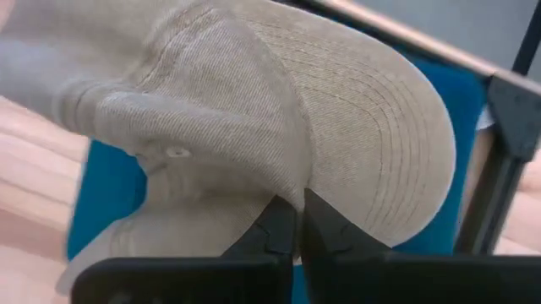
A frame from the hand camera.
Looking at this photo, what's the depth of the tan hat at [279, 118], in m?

roughly 0.111 m

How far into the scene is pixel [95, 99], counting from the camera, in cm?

roughly 10.8 cm

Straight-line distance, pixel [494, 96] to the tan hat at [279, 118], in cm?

roughly 24.6 cm

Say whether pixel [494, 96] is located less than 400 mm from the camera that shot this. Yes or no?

yes

